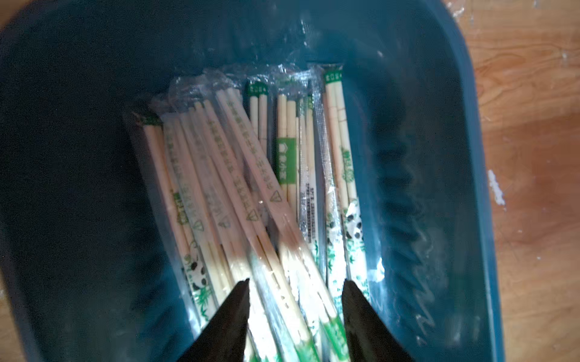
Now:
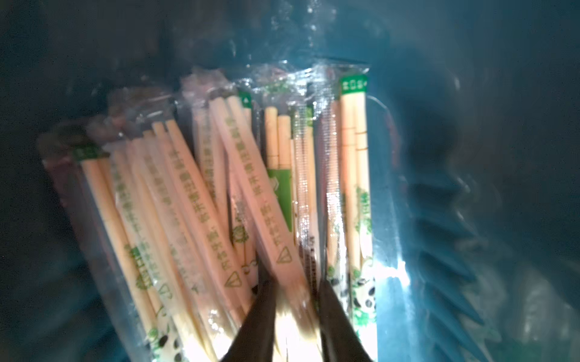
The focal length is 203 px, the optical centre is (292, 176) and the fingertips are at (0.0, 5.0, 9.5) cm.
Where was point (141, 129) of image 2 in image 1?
[187, 105]
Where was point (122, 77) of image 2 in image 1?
[177, 68]
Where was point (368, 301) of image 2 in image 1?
[357, 234]
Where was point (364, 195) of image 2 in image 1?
[346, 152]
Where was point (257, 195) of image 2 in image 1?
[253, 154]
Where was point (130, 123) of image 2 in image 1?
[180, 101]
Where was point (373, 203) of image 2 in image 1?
[354, 161]
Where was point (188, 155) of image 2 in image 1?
[219, 124]
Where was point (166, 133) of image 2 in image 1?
[203, 109]
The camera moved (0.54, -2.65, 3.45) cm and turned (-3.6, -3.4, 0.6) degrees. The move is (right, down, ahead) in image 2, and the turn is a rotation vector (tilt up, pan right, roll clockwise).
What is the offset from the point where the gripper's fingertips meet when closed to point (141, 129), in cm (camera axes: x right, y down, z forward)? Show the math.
In image 1: (187, 105)
Lens distortion: small
Without the rotation = (187, 105) rotated by (3.6, 3.4, -0.6) degrees = (199, 94)
Shift in x = 199 - 141 = 58 px
Pixels from centre = 199 - 292 = -93 px
Depth = (focal length * move right - pixels from centre * move ahead) / shift = (203 * 0.54 - (-93) * 3.45) / 58 = (109.62 - (-320.85)) / 58 = 430.47 / 58 = 7.4 cm
Right of the camera = (x - centre x) * depth / focal length = (141 - 292) * 7.4 / 203 = -5.5 cm
Down from the camera = (y - centre y) * depth / focal length = (129 - 176) * 7.4 / 203 = -1.7 cm
Offset = (right, down, depth) - fingertips = (-5.5, -1.7, 7.4) - (0.0, 5.0, 9.5) = (-5.5, -6.7, -2.1) cm
Between the fingers? no
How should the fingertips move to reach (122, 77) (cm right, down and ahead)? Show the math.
In image 1: (177, 68)
Lens distortion: small
Without the rotation = (177, 68) rotated by (3.6, 3.4, -0.6) degrees = (188, 56)
Shift in x = 188 - 122 = 66 px
Pixels from centre = 188 - 292 = -104 px
Depth = (focal length * move right - pixels from centre * move ahead) / shift = (203 * 0.54 - (-104) * 3.45) / 66 = (109.62 - (-358.8)) / 66 = 468.42 / 66 = 7.1 cm
Right of the camera ~ -6.0 cm
Down from the camera ~ -3.2 cm
Offset = (right, down, depth) - fingertips = (-6.0, -3.2, 7.1) - (0.0, 5.0, 9.5) = (-6.0, -8.2, -2.4) cm
Between the fingers? no
